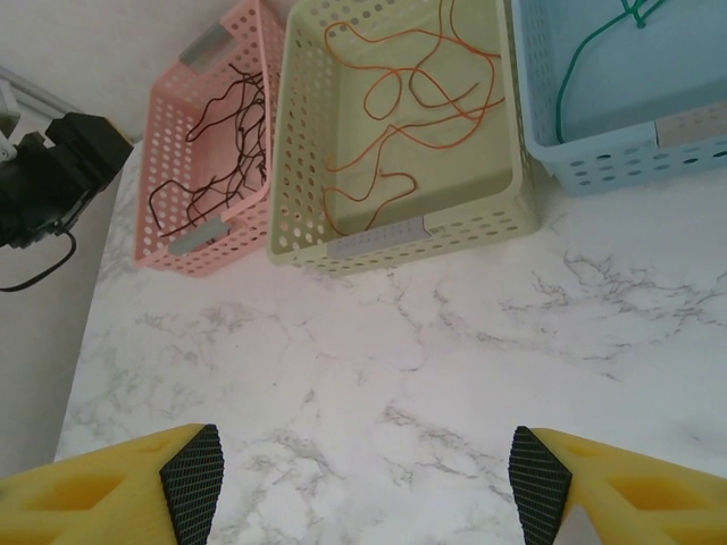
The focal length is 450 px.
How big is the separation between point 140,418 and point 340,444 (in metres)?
0.304

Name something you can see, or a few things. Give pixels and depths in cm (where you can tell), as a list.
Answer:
- teal strand (569,73)
- yellow-green basket (376,239): 31.2 cm
- blue basket (613,159): 26.8 cm

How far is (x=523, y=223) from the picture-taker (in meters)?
0.312

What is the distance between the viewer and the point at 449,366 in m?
0.343

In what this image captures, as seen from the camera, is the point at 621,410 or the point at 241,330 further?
the point at 241,330

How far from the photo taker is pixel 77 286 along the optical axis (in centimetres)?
73.9

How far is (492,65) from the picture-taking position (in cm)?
39.2

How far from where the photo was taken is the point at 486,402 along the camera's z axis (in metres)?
0.319

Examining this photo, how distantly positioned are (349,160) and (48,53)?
514 millimetres

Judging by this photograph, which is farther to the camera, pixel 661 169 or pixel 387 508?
pixel 387 508

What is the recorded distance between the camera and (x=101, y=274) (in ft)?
2.327

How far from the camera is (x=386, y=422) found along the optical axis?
1.176ft

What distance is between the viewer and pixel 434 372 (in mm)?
348

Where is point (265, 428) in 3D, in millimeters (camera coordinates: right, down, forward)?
(-94, 146, 428)

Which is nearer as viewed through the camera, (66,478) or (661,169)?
(66,478)

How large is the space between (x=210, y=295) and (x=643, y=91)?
465mm

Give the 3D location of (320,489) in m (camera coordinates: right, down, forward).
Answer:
(-0.036, 0.179, 0.374)

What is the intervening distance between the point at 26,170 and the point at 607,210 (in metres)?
0.440
